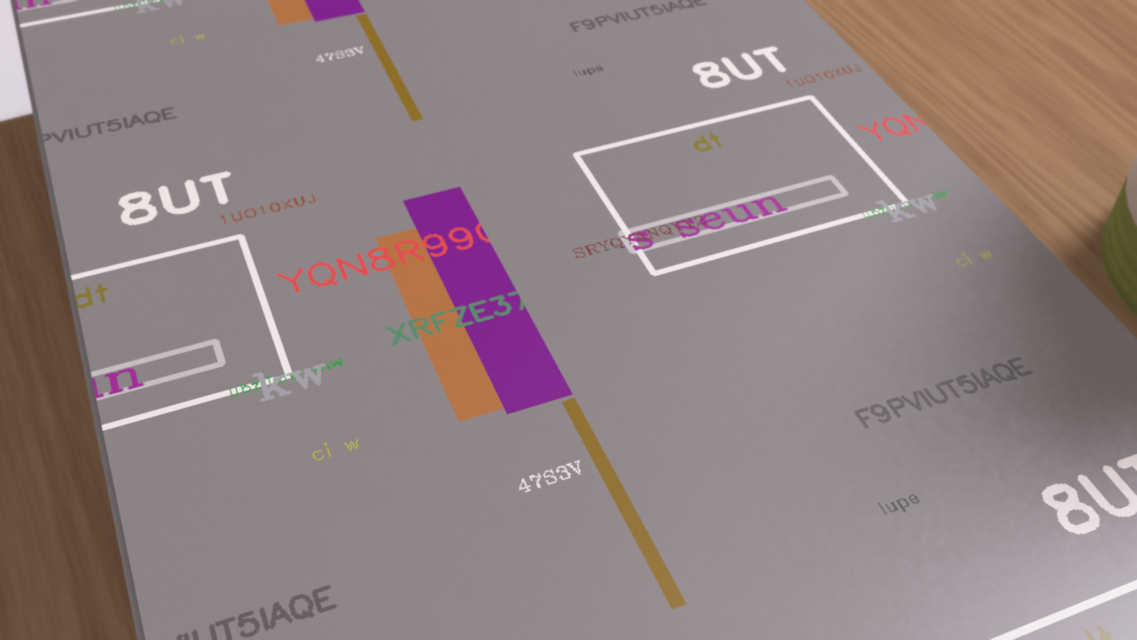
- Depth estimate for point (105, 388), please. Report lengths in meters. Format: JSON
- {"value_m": 0.178}
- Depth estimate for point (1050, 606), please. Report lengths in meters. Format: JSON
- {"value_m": 0.158}
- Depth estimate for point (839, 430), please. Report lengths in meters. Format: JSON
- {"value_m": 0.176}
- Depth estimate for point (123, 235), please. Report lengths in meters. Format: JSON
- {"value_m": 0.200}
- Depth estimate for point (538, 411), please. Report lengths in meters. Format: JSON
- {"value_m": 0.177}
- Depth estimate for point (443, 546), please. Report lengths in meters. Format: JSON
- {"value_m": 0.161}
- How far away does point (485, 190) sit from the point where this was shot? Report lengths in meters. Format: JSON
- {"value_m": 0.210}
